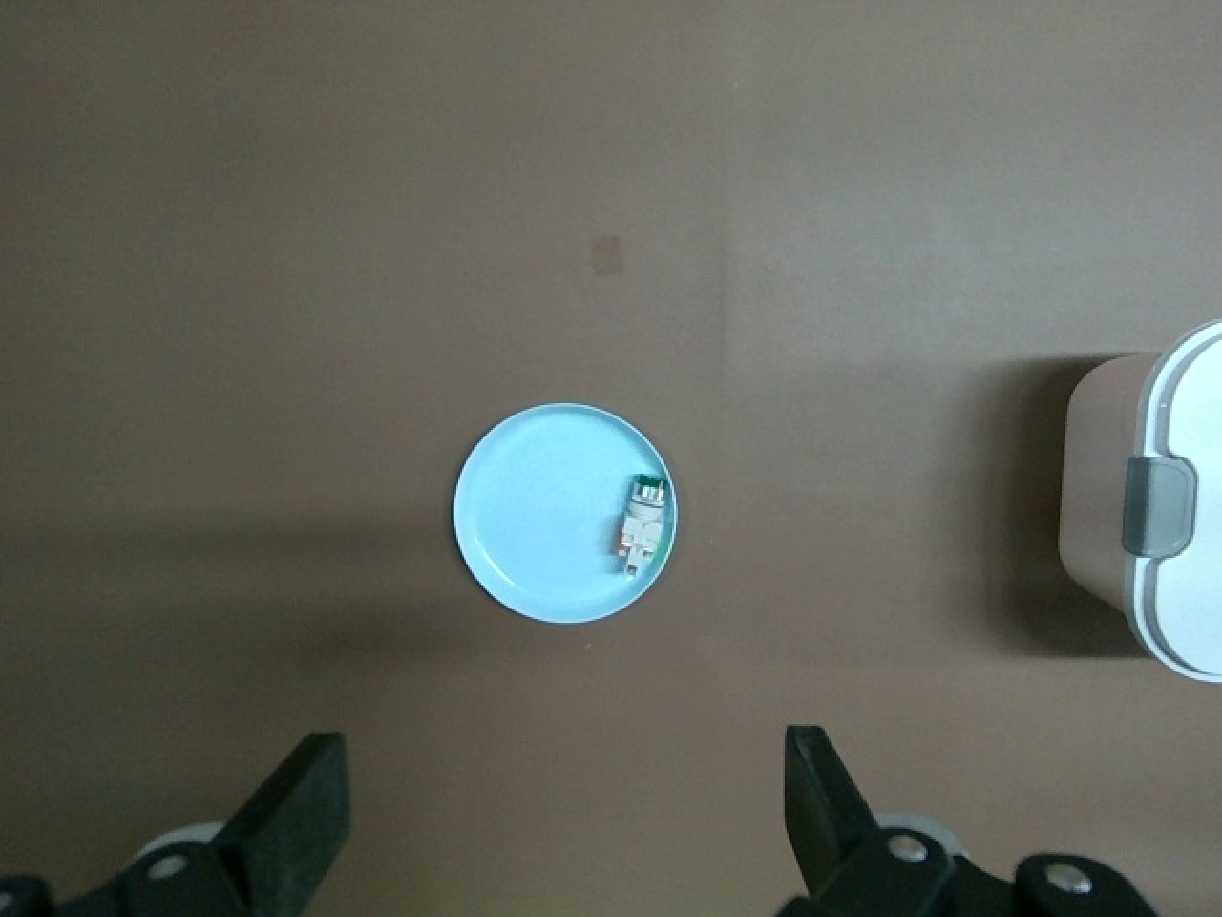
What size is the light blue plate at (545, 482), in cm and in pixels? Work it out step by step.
Physical size: about 18.4 cm
Opposite edges: (455, 512), (676, 512)
Apparent size = 676 - 455 = 221 px
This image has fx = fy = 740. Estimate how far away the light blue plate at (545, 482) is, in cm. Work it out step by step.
Distance = focal length * physical size / apparent size = 740 * 18.4 / 221 = 61.6 cm
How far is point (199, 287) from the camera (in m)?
0.61
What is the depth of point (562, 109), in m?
0.59
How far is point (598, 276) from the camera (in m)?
0.60
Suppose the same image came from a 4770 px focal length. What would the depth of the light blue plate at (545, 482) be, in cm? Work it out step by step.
Distance = focal length * physical size / apparent size = 4770 * 18.4 / 221 = 397.1 cm
